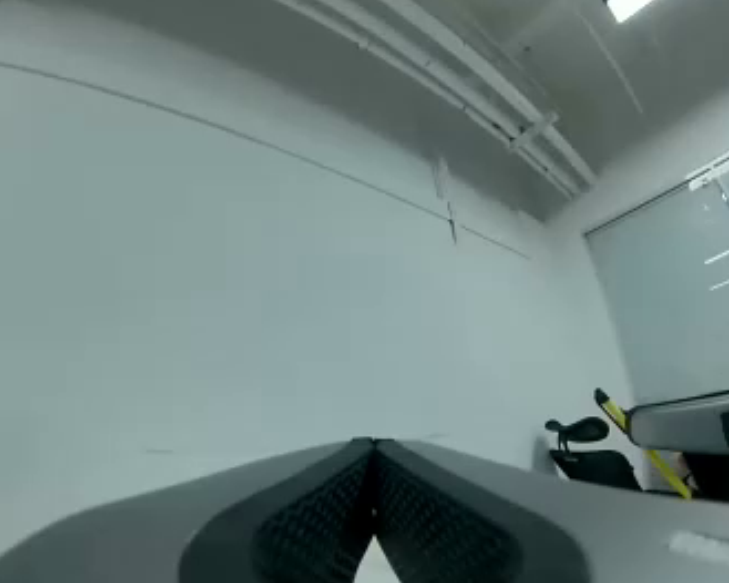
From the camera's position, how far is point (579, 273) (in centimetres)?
229.4

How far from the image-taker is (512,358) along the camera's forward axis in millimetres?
1634

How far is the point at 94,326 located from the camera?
0.678 metres

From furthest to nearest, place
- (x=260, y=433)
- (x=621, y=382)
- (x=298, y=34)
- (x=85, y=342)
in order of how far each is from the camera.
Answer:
(x=621, y=382) > (x=298, y=34) > (x=260, y=433) > (x=85, y=342)

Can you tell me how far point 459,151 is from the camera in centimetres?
217.6

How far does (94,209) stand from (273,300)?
1.881 feet

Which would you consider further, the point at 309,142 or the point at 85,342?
the point at 309,142

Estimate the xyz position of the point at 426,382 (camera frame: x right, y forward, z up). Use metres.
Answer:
(0.234, 1.230, -0.345)

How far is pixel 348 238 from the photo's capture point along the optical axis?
4.142ft

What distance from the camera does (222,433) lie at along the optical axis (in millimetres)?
776

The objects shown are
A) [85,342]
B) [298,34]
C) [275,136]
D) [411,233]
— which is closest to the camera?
[85,342]

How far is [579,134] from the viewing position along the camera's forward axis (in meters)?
2.404

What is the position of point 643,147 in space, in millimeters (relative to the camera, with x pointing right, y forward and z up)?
(2089, 1944, 1077)

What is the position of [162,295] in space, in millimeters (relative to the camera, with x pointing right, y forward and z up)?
(-531, 807, -13)

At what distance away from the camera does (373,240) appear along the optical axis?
1.338 meters

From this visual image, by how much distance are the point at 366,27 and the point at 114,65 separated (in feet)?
3.372

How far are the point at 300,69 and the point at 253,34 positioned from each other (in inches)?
12.21

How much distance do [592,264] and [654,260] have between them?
459 mm

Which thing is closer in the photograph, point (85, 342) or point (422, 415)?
point (85, 342)

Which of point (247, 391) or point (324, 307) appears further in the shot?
point (324, 307)

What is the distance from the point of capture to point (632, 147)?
6.629 feet

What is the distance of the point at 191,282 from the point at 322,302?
41.1cm

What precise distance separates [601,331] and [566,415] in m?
0.730
